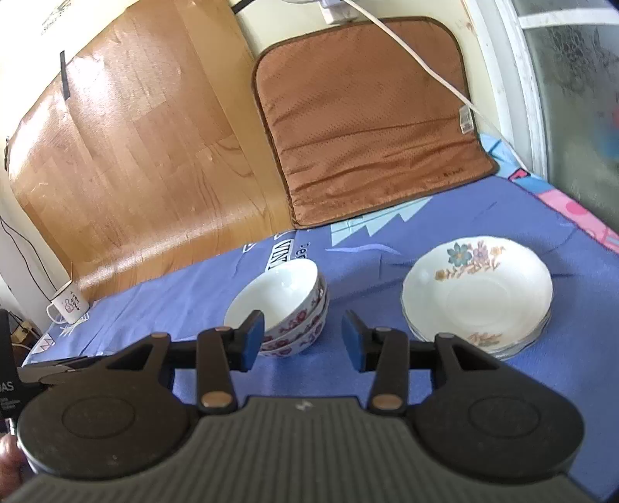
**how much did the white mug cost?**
can't tell from the photo

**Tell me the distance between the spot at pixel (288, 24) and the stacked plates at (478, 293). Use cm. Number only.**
47.5

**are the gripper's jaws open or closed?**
open

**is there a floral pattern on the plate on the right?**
yes, it has flowers on it

